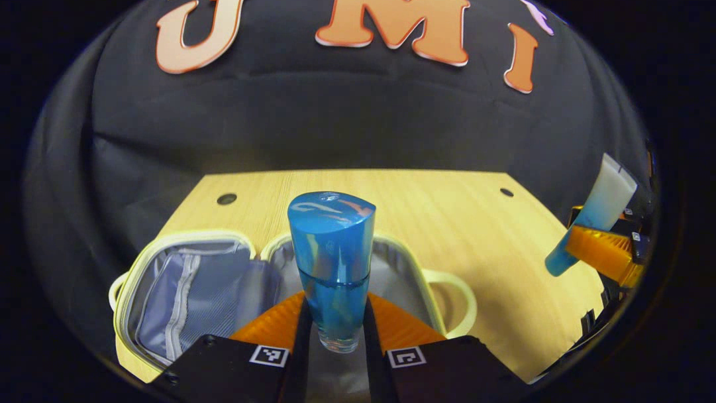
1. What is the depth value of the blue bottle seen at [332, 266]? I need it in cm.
8.4 centimetres.
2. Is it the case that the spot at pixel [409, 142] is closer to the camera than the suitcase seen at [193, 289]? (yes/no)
No.
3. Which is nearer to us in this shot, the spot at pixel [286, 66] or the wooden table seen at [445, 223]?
The spot at pixel [286, 66].
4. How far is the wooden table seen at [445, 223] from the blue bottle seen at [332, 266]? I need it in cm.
45.6 centimetres.
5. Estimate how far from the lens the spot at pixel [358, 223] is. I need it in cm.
7.8 centimetres.
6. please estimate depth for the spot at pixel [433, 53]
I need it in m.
0.378 metres.
